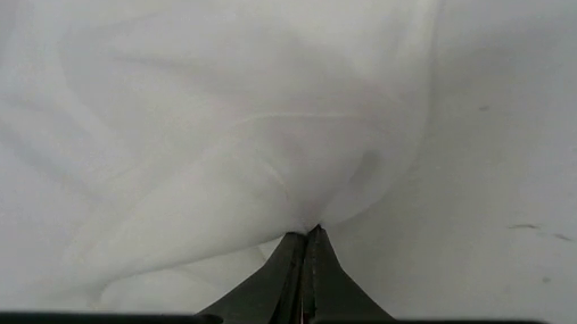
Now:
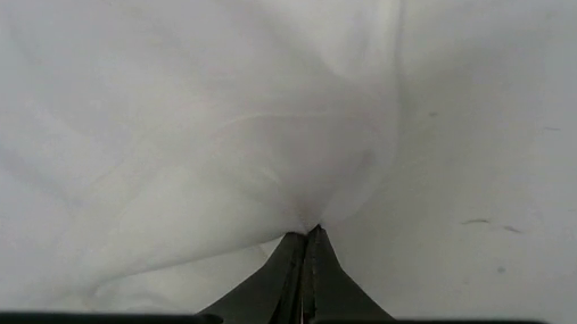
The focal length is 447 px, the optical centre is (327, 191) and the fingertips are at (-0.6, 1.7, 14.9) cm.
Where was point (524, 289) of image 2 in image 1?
[570, 301]
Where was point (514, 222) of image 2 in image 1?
[565, 229]
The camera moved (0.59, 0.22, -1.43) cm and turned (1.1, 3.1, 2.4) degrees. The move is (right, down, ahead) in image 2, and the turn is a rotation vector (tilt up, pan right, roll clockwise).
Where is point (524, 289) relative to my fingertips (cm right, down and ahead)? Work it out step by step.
In image 1: (570, 301)
Lens distortion: small
Without the rotation = (570, 301) rotated by (-1.1, -3.1, -2.4) degrees = (545, 297)
Parallax in x = 545 − 524 = 21 px
Pixels from centre = 545 − 327 = 218 px
Depth = (focal length × move right − pixels from centre × move ahead) ÷ parallax = (447 × 0.59 − 218 × (-1.43)) ÷ 21 = (263.73 − (-311.74)) ÷ 21 = 575.47 ÷ 21 = 27.4 cm
Right of the camera ≈ 12.2 cm
Down from the camera ≈ 6.1 cm
From the fingertips = (right, down, depth) − fingertips = (12.2, 6.1, 27.4) − (-0.6, 1.7, 14.9) = (12.8, 4.4, 12.5) cm
Is that point where the fingertips would close? no
